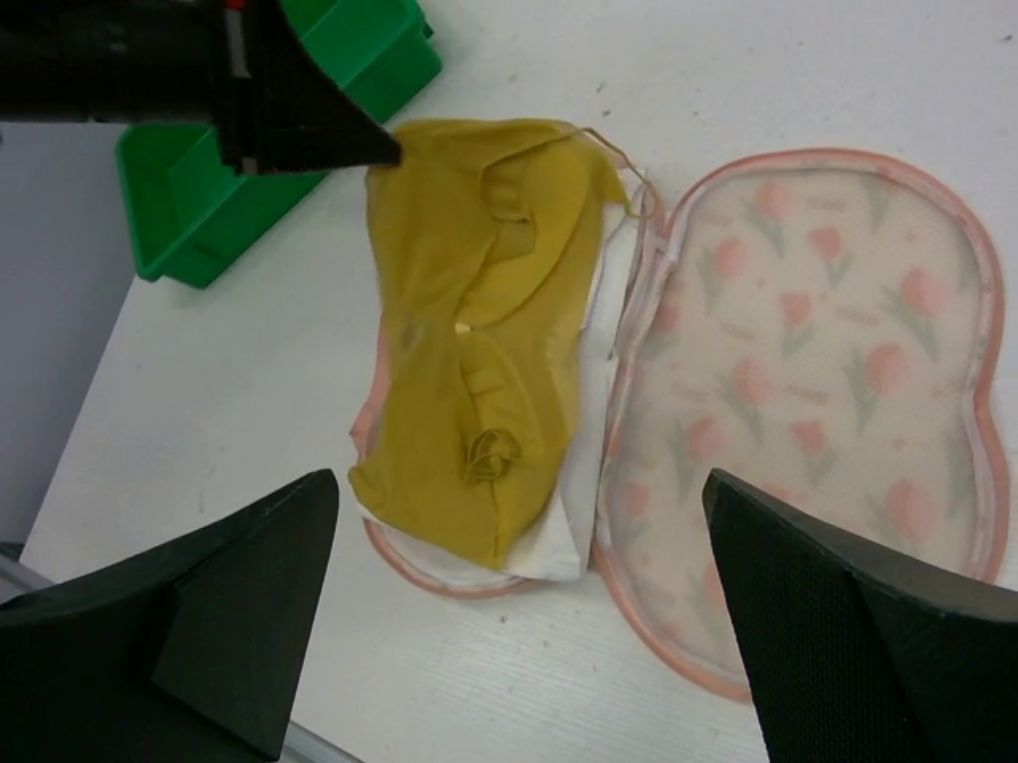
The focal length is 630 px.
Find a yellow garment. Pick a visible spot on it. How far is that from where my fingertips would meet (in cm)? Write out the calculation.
Where the fingertips would meet: pixel (515, 467), depth ≈ 14.9 cm
Yellow garment: pixel (485, 218), depth ≈ 40.9 cm
Forward = object depth − fingertip depth = 40.9 − 14.9 = 26.0 cm
Right of the fingertips ≈ -2.2 cm
Down from the fingertips ≈ -13.1 cm
Total distance = √(forward² + right² + down²) = √(26.0² + (-2.2)² + (-13.1)²) = 29.2 cm
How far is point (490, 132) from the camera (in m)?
0.384
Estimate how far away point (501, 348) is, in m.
0.384
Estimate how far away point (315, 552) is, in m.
0.133
